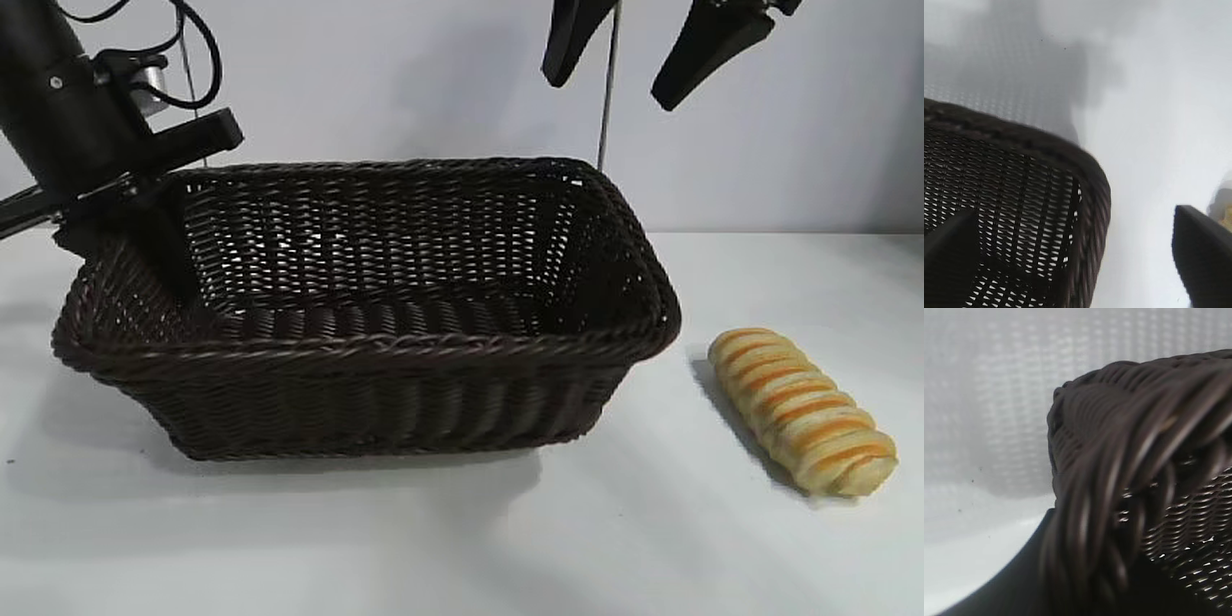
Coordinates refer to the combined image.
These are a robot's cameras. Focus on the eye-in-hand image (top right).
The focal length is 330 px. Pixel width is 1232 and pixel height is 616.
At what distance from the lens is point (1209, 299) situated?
3.82 inches

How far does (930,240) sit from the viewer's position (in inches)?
3.72

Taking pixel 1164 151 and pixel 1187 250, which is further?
pixel 1164 151

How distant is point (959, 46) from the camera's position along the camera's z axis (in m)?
0.353

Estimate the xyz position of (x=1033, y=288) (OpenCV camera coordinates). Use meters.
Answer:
(-0.045, 0.135, 0.332)

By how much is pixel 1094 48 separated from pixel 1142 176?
135mm

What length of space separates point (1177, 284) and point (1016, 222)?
0.166m

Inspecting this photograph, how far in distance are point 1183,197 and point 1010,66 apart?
0.713ft

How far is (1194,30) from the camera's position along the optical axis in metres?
0.307

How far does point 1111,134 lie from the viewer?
1.061ft

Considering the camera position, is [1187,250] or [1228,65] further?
[1228,65]

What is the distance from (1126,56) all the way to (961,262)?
26.3 cm

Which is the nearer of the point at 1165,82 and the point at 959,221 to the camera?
the point at 959,221

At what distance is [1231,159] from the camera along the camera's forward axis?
0.305 m

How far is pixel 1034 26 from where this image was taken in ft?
1.105

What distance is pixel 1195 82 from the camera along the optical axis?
308mm

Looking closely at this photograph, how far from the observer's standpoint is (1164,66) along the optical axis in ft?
1.024

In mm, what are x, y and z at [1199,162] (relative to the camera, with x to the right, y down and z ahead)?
(113, 8, 310)

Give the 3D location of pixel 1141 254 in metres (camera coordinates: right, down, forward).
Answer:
(0.062, 0.097, 0.323)

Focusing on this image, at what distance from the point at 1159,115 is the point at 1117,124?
40 millimetres

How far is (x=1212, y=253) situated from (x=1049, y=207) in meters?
0.243
